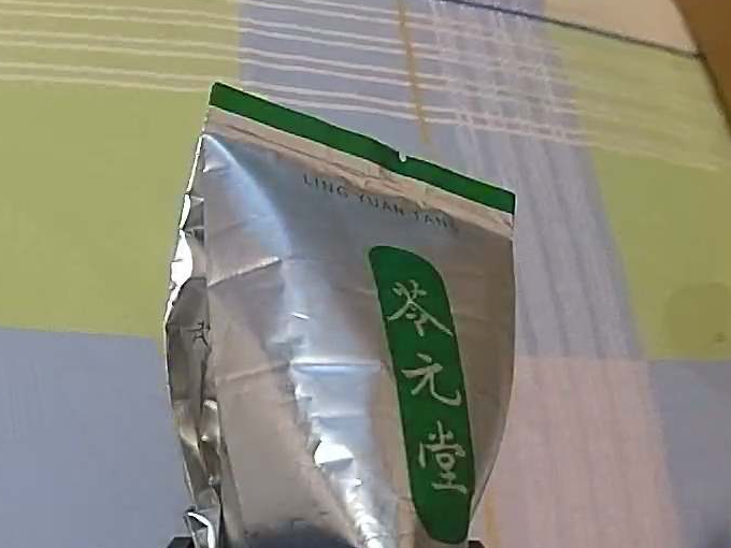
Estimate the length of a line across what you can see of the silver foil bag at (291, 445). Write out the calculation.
True span ≈ 5.5 cm
Endpoints: (181, 437), (493, 462)
Apparent span = √((493 - 181)² + (462 - 437)²) = 313 px
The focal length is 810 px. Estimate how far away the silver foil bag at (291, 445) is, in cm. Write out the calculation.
Distance from the camera = focal length · true span / apparent span = 810 · 5.5 / 313 = 14.2 cm
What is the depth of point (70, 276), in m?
0.232
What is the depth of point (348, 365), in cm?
13.4
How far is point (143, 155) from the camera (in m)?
0.255
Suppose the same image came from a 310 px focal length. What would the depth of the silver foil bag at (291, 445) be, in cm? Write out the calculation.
Distance from the camera = focal length · true span / apparent span = 310 · 5.5 / 313 = 5.4 cm
